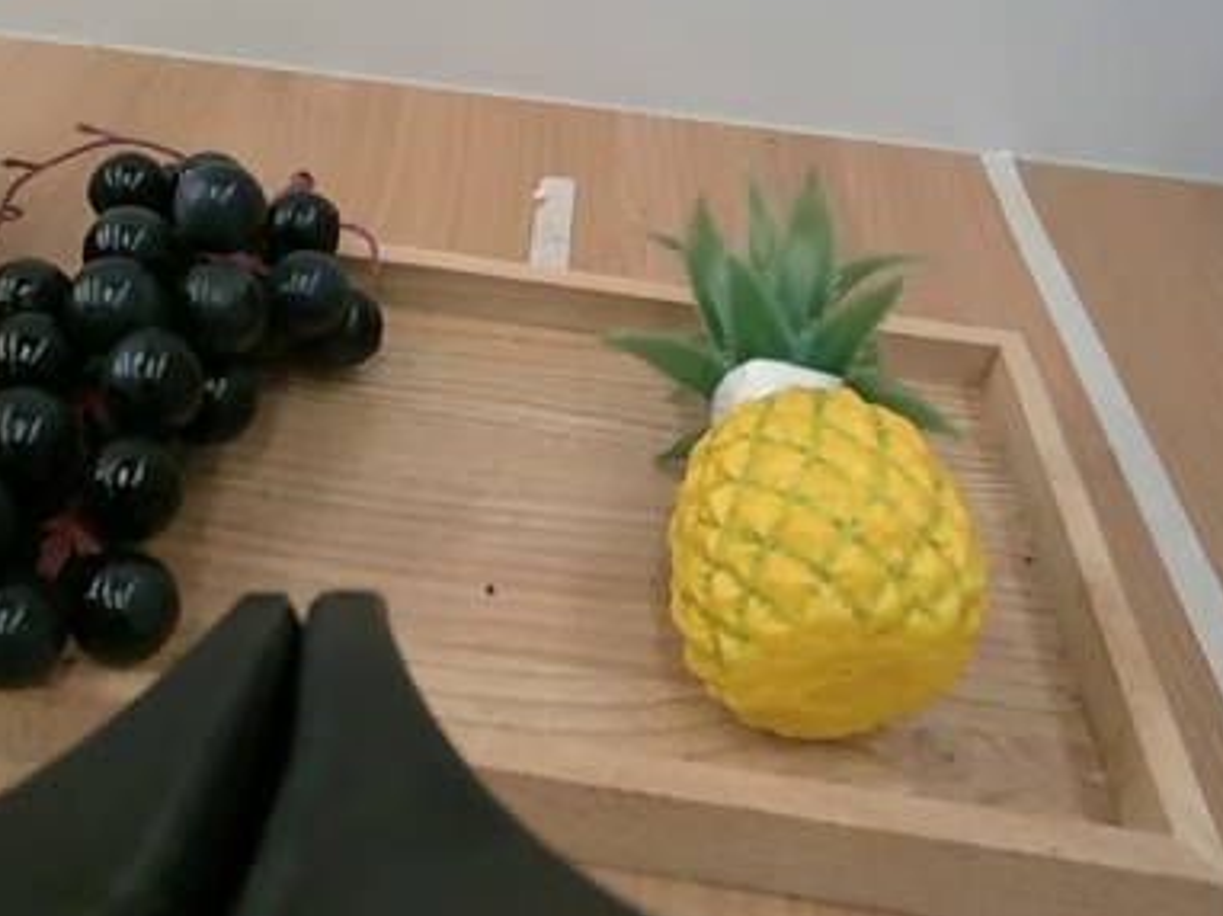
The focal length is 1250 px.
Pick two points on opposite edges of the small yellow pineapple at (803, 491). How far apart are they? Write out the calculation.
Physical span ≈ 10.1 cm
Endpoints: (740, 253), (865, 727)
Span in the image = √((865 - 740)² + (727 - 253)²) = 490 px
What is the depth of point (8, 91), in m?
0.460
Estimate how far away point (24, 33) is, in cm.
49.7
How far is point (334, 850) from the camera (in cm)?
6.7
